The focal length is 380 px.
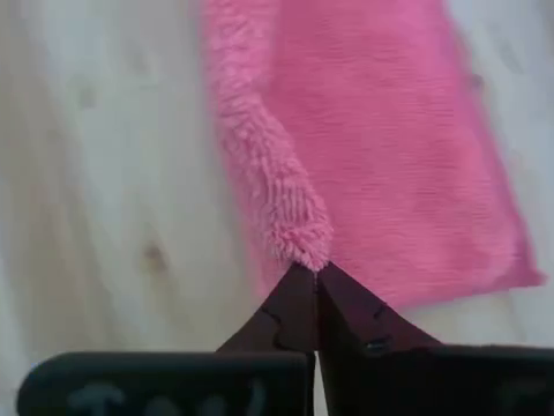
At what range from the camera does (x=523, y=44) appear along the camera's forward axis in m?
0.170

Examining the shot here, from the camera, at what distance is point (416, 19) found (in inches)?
6.49

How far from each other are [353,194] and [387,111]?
38 mm

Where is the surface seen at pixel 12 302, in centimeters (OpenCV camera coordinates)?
(-10.2, 3.6, 14.0)

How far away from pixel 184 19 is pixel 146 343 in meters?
0.137

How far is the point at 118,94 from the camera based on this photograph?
0.514 feet

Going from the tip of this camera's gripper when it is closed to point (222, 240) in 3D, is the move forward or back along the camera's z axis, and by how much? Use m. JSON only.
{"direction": "forward", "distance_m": 0.039}

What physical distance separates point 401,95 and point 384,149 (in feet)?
0.082

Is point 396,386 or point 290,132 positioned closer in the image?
point 396,386

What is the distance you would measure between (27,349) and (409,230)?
6.06 inches

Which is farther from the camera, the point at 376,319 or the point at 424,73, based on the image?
the point at 424,73

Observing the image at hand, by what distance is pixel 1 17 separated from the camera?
0.160 m

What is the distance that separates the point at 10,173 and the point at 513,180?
8.17 inches

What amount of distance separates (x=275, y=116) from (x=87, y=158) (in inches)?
3.11

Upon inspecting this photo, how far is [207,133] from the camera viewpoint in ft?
0.511

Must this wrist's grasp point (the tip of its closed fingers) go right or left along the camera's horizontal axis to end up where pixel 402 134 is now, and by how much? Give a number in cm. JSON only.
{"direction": "right", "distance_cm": 4.3}

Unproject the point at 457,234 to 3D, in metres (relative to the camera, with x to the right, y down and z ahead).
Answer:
(0.072, 0.010, 0.151)

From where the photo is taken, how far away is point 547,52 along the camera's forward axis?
16.9cm

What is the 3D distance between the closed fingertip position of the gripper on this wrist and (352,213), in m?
0.048

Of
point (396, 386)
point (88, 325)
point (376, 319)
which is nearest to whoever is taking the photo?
point (396, 386)

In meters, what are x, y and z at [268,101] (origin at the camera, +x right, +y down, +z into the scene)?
(-0.004, -0.044, 0.154)

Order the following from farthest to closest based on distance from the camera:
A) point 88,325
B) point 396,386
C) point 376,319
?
point 88,325, point 376,319, point 396,386

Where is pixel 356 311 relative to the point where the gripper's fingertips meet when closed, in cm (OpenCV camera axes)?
(0.7, 0.1, -3.6)

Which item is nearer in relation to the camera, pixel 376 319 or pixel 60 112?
pixel 376 319

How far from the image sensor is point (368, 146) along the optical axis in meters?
0.154

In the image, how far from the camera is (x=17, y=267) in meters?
0.143

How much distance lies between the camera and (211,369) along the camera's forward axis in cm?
3.5
